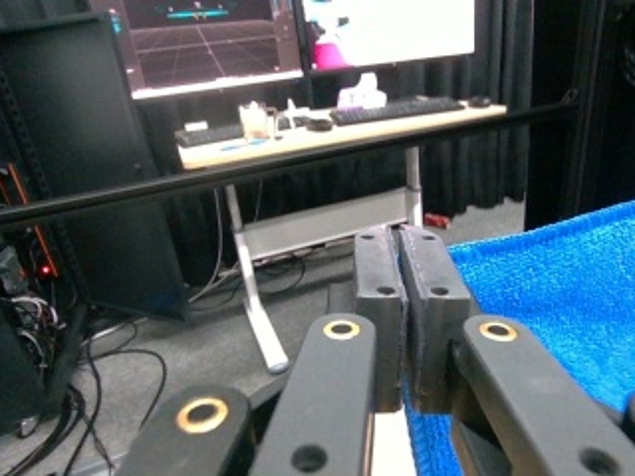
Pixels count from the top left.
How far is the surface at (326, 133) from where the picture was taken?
1.24 m
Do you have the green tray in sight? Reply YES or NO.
NO
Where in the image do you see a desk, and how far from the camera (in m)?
(328, 135), 1.20 m
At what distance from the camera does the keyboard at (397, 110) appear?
1.37 m
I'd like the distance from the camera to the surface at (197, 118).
1.74 m
